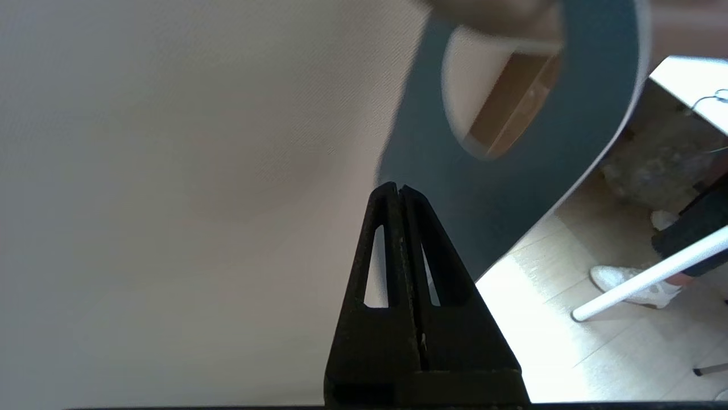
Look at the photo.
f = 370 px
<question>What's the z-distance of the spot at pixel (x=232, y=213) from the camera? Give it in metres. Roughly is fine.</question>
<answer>0.26 m</answer>
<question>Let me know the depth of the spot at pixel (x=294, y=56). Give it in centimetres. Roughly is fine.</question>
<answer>17 cm</answer>
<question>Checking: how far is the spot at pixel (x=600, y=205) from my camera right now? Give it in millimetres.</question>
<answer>1627 mm</answer>
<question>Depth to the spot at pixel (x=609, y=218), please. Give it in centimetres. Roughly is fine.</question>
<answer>159 cm</answer>
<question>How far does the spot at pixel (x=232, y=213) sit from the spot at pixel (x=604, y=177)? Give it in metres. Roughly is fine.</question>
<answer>1.92 m</answer>
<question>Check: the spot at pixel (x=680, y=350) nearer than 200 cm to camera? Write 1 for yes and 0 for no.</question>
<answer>1</answer>
